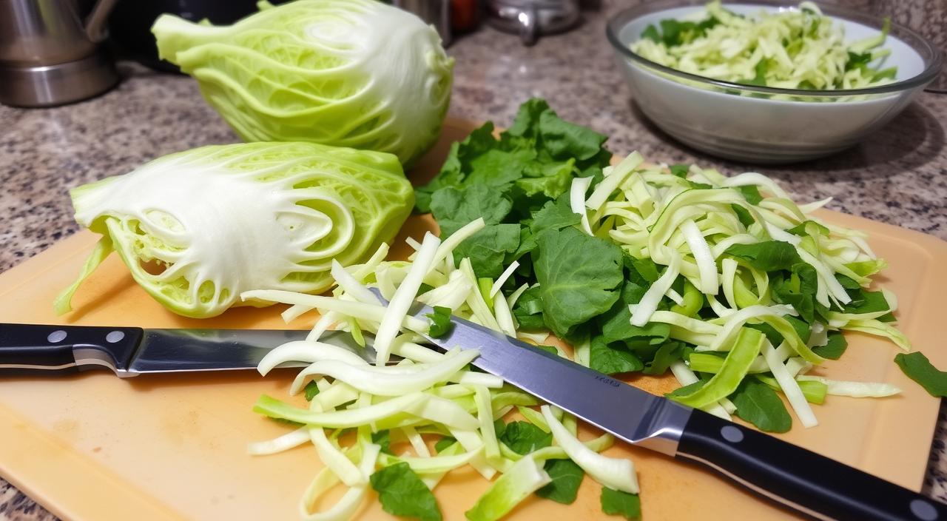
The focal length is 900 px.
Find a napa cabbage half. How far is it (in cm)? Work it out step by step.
Location: (243, 220)
Edges: (78, 223), (411, 197)
Size in the image = √((411 - 78)² + (223 - 197)²) = 334 px
Real size ≈ 17.4 cm
Distance = focal length · real size / size in the image = 900 · 17.4 / 334 = 46.9 cm
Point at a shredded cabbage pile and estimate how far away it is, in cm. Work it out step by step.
Location: (741, 281)
Edges: (577, 179), (895, 392)
Size in the image = √((895 - 577)² + (392 - 179)²) = 383 px
Real size ≈ 19.5 cm
Distance = focal length · real size / size in the image = 900 · 19.5 / 383 = 45.8 cm
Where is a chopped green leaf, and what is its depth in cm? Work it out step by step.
Location: (575, 277)
Edges: (567, 335), (578, 230)
Size in the image = √((578 - 567)² + (335 - 230)²) = 106 px
Real size ≈ 5.2 cm
Distance = focal length · real size / size in the image = 900 · 5.2 / 106 = 44.2 cm
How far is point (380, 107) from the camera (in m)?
0.551
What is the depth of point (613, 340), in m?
0.444
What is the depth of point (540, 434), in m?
0.419
